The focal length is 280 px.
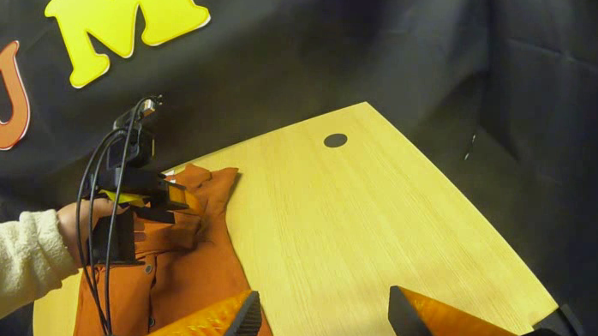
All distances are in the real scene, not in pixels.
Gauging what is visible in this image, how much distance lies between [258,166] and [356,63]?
36.8cm

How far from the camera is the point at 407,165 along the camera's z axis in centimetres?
50.1

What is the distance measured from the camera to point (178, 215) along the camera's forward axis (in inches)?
19.56

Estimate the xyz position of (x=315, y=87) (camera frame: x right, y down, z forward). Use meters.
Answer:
(0.039, -0.224, 0.654)

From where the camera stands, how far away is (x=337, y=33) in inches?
21.78

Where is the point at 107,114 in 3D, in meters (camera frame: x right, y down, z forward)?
(-0.466, -0.147, 0.538)

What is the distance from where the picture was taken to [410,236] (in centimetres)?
37.2

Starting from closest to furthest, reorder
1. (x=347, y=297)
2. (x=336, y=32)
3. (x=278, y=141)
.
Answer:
1. (x=347, y=297)
2. (x=336, y=32)
3. (x=278, y=141)

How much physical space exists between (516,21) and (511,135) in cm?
35.1

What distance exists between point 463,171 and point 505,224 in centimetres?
27.2

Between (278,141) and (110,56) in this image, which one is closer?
(110,56)

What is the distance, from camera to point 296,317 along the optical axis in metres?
0.313

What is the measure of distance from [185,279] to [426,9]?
81.1 centimetres

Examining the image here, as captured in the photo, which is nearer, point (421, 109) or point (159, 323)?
point (159, 323)

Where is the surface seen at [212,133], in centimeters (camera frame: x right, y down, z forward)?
(-22.0, -10.0, 67.4)

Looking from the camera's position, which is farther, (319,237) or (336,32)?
(336,32)

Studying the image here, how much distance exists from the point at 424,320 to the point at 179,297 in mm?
396

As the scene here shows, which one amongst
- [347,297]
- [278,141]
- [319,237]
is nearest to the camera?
[347,297]

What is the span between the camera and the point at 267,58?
571 mm

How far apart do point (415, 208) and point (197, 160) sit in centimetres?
56.7

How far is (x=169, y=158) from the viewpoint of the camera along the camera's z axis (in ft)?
2.259

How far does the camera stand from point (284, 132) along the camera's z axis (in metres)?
0.721

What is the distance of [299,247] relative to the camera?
1.371 ft
